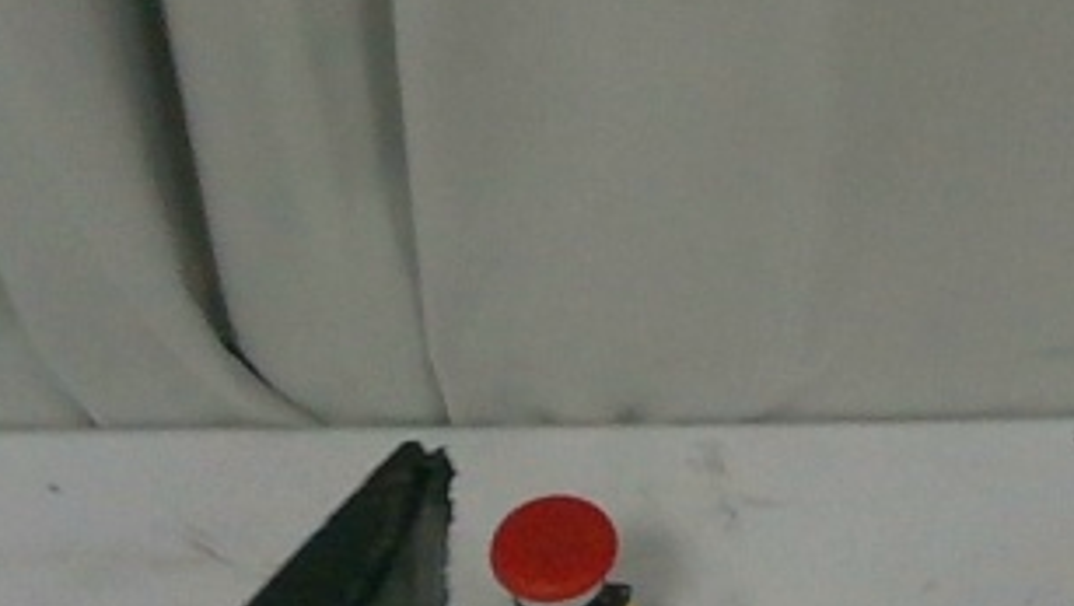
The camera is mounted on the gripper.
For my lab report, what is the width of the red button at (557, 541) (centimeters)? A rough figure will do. Roughly 3cm
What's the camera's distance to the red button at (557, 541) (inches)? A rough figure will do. Roughly 16in
